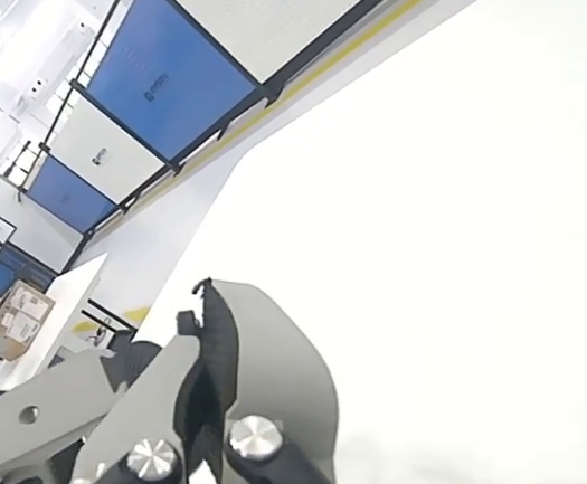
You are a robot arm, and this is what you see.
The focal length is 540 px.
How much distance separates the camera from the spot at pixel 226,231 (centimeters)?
59.5 centimeters

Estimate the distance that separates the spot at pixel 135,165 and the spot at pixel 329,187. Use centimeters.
404.9 centimeters

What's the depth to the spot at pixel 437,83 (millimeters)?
441 millimeters

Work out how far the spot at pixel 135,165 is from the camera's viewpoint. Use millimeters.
4242 millimeters

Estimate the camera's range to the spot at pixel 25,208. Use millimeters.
5013 millimeters

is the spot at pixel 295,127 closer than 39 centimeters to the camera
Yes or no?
No

